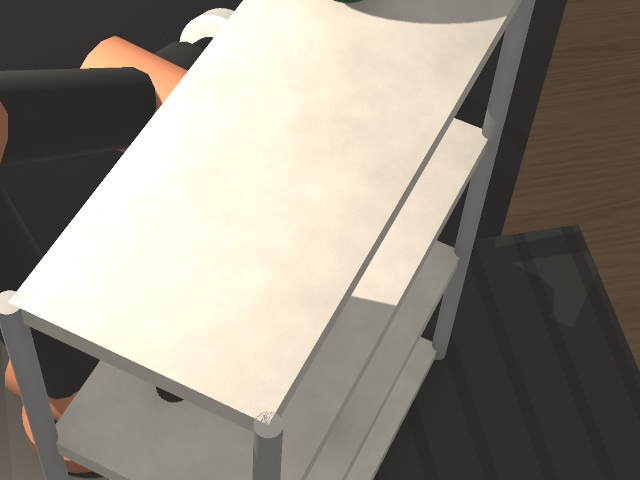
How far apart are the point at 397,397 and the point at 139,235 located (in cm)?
58.8

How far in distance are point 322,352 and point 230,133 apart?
195 mm

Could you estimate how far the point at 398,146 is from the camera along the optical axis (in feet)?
2.673

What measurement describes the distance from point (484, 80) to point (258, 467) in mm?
880

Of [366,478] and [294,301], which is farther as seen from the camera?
[366,478]

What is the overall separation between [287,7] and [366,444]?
53.2 centimetres

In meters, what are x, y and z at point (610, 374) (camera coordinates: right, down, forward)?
(0.311, 0.144, 1.344)

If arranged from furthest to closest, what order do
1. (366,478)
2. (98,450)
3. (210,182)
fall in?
(366,478) → (98,450) → (210,182)

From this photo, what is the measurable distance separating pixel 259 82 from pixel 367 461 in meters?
0.531

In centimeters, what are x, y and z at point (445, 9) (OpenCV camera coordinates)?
(8.9, -16.4, 89.2)

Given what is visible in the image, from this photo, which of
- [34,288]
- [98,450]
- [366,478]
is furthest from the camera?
[366,478]

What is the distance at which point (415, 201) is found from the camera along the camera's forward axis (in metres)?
1.008

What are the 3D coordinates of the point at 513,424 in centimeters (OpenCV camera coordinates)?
(20.1, 19.1, 130.3)

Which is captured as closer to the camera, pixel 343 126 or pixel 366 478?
pixel 343 126

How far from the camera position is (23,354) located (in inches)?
30.07

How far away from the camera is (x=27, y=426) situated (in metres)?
1.237

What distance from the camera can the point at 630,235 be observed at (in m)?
2.210

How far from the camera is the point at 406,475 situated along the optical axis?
126.3 centimetres

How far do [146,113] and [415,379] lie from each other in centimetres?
45.8

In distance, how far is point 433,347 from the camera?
52.37 inches

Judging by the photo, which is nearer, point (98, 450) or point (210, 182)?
point (210, 182)

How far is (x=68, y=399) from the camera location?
1.157 metres

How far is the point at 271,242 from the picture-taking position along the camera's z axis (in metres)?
0.765
